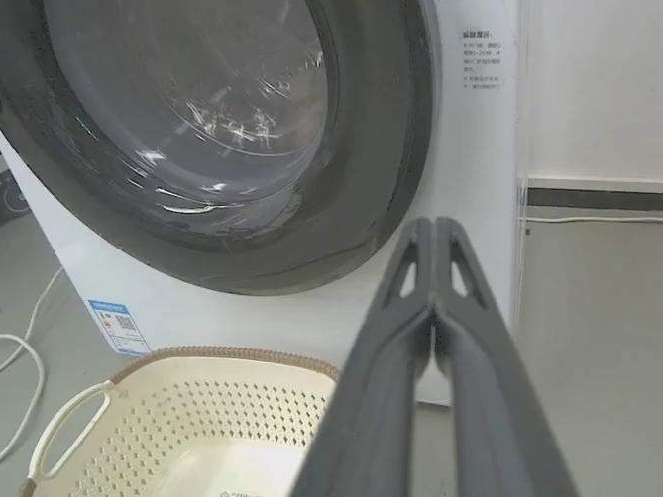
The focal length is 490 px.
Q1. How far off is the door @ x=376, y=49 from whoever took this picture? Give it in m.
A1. 0.348 m

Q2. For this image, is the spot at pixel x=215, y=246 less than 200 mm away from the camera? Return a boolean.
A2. false

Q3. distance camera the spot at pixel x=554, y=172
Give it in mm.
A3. 912 mm

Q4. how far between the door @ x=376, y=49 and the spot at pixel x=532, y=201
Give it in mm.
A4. 726 mm

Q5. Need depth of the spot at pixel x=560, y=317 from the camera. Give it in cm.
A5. 72.9 cm

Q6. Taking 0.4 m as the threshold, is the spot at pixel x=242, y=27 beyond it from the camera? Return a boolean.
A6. true

